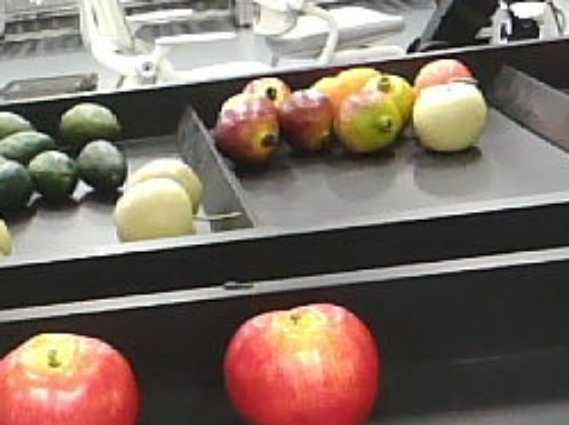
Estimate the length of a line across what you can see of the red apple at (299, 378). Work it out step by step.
Actual size: about 9.6 cm
Endpoints: (225, 378), (378, 378)
Size in the image = 378 - 225 = 153 px
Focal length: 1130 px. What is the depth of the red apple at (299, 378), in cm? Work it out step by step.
Distance from the camera = focal length * actual size / size in the image = 1130 * 9.6 / 153 = 70.9 cm
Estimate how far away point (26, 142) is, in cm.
142.0
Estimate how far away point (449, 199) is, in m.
1.17
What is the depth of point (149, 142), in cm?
156.9
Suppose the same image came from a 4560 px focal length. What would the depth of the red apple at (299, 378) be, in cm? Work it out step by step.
Distance from the camera = focal length * actual size / size in the image = 4560 * 9.6 / 153 = 286.1 cm
